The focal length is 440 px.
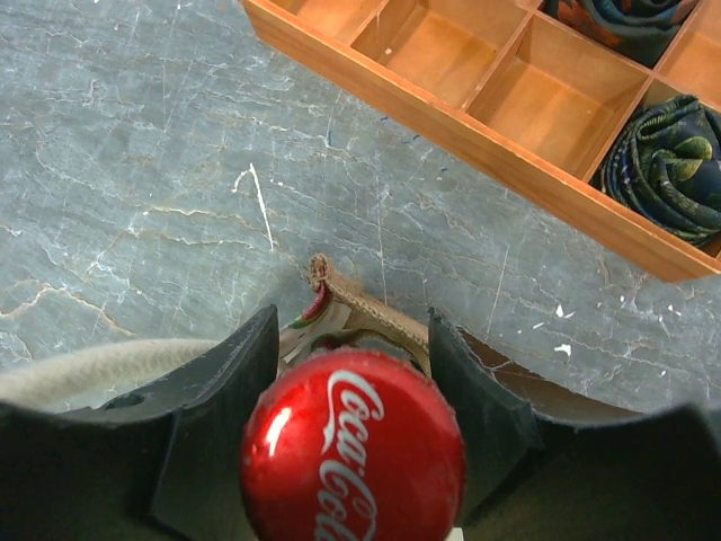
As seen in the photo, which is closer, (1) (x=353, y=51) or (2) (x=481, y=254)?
(1) (x=353, y=51)

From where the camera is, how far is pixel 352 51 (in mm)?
279

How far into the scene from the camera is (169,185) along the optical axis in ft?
1.071

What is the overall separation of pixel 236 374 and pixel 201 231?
0.248 metres

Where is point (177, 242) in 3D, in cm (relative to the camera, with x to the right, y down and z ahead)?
(-13.3, -2.1, 31.9)

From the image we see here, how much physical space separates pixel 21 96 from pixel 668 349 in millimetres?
512

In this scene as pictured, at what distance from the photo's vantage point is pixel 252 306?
308 millimetres

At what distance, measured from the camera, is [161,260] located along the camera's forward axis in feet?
1.043

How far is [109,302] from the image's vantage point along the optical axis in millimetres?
316

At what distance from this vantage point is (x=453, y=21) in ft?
1.063

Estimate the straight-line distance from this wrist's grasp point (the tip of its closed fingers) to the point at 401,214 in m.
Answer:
0.174

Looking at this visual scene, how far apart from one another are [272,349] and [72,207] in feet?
0.902

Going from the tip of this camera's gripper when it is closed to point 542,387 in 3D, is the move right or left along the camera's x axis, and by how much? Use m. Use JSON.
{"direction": "right", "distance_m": 0.037}

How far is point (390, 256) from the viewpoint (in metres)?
0.307

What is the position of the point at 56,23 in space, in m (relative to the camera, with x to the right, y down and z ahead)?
(-0.247, -0.202, 0.355)

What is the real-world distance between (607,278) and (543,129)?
4.45 inches

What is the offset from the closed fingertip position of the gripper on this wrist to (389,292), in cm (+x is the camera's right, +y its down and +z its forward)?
(2.2, -0.3, 15.4)

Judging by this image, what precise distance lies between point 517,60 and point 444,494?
1.149 ft

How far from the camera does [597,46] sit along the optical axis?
268 mm

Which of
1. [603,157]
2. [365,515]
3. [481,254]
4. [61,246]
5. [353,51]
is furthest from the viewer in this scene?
[61,246]

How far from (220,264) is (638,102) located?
0.289m

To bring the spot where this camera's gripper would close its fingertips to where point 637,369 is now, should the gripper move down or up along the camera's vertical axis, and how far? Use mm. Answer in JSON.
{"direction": "down", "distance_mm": 47}

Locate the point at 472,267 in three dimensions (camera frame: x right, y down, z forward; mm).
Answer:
(77, -3, 302)

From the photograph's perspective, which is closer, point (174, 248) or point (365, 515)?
point (365, 515)

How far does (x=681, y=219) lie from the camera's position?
0.240m

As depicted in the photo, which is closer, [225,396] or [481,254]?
[225,396]

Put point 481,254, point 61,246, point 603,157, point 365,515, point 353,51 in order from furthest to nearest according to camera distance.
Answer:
point 61,246
point 481,254
point 353,51
point 603,157
point 365,515
